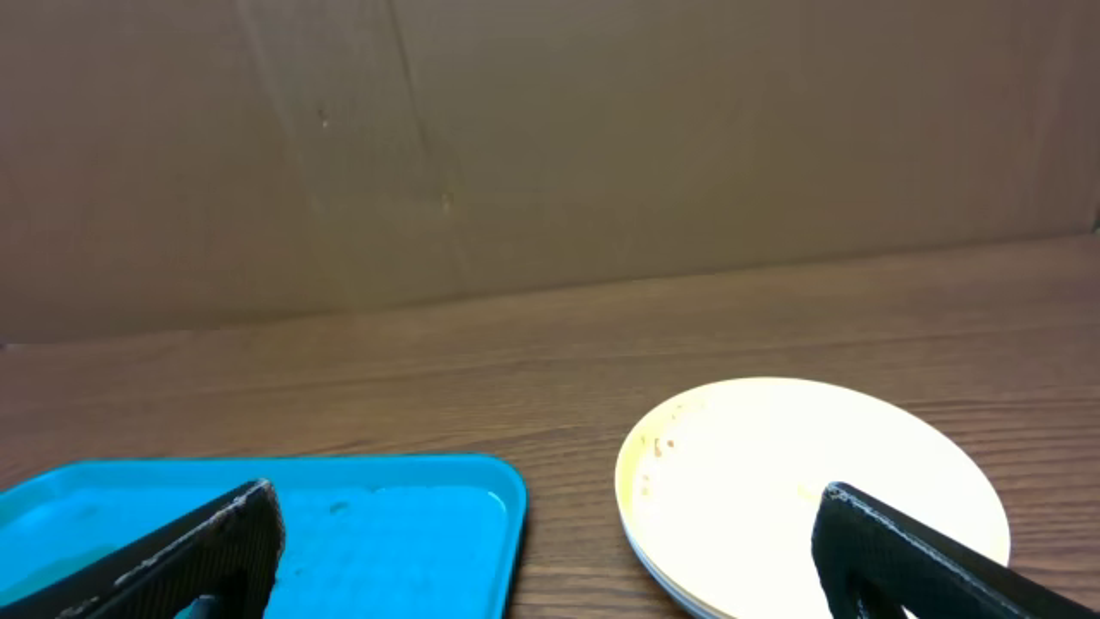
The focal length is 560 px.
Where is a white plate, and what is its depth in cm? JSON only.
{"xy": [734, 453], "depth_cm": 34.2}
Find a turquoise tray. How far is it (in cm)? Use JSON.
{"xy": [403, 521], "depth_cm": 34.8}
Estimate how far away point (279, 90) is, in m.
0.568
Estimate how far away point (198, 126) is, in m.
0.591
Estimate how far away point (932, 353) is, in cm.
42.3
